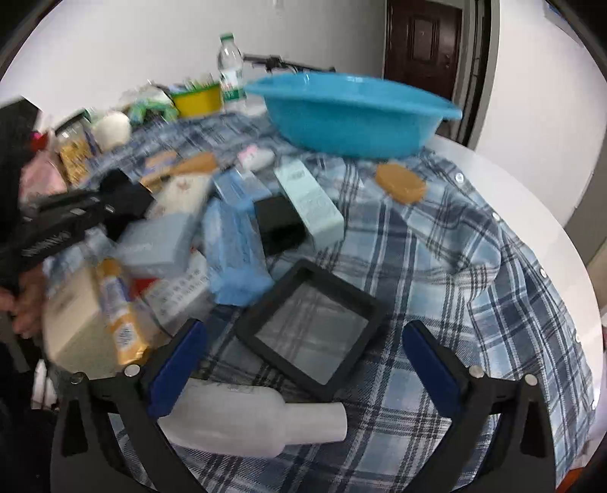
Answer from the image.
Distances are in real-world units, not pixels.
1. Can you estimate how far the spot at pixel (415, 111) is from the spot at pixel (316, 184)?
13.7 centimetres.
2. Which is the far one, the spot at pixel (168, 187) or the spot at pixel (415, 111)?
The spot at pixel (168, 187).
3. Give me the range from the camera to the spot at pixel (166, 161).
28.5 centimetres.
